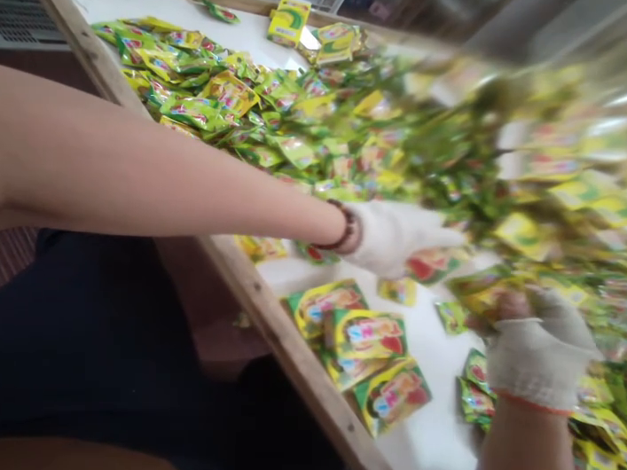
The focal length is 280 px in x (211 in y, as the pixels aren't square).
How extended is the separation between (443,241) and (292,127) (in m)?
0.26

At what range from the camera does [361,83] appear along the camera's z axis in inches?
19.67

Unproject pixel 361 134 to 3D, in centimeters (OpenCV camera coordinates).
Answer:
(6.3, -18.1, 38.8)

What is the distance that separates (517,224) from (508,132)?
0.641 feet

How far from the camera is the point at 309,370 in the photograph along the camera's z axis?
23.7cm

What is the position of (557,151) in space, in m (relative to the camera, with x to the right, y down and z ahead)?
(0.373, -0.170, 0.463)

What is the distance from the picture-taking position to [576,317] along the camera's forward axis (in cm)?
25.3

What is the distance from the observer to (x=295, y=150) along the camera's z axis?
337 millimetres

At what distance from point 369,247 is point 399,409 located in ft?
0.69

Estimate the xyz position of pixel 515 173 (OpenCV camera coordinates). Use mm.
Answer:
(316, -128, 471)

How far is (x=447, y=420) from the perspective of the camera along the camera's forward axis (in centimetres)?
32.4

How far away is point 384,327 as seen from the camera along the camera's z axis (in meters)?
0.28

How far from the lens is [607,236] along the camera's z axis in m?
0.47

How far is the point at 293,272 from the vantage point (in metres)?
0.30

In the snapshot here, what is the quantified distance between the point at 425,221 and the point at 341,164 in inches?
6.15

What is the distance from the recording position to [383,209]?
10.26 inches

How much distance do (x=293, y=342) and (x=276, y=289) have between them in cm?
6.6
